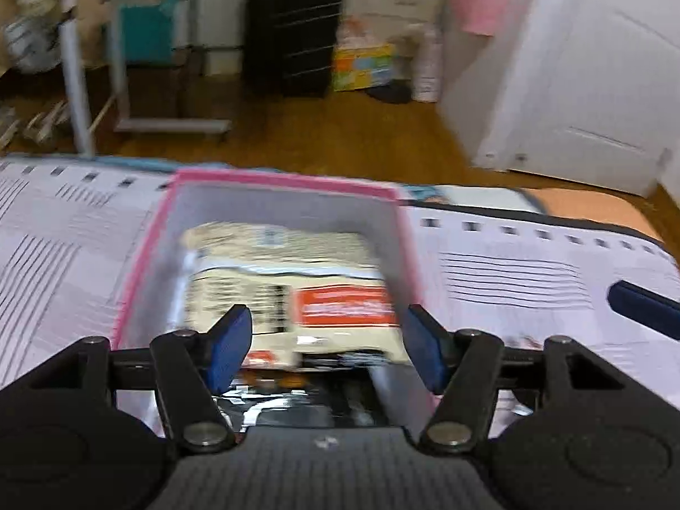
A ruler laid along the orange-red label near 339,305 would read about 6.8 centimeters.
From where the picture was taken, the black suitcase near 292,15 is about 130.0 centimeters away.
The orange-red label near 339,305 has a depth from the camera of 28.0 centimeters.
